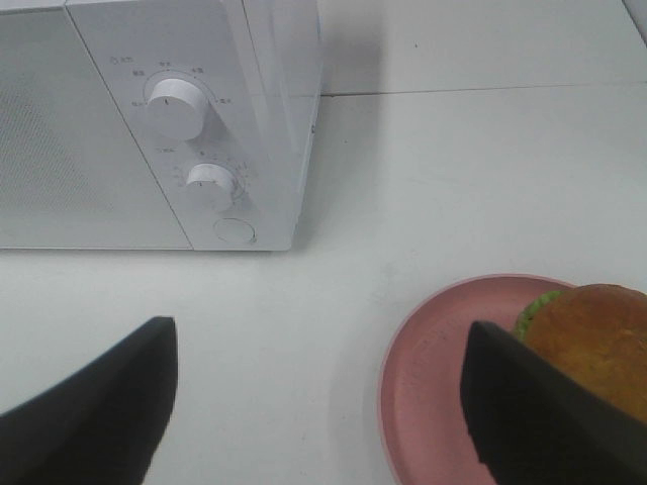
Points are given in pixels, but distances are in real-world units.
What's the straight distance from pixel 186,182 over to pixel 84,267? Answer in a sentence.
It's about 0.17 meters.
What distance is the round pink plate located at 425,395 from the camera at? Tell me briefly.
0.37 meters or so.
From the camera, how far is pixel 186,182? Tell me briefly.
Approximately 0.39 meters.
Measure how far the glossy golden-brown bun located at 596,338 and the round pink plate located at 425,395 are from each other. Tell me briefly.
Estimated: 0.13 meters.
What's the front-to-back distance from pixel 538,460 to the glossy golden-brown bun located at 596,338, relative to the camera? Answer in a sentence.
Depth difference is 0.19 meters.
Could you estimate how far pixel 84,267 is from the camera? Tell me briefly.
Roughly 0.49 meters from the viewpoint.
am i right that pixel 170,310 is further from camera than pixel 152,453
yes
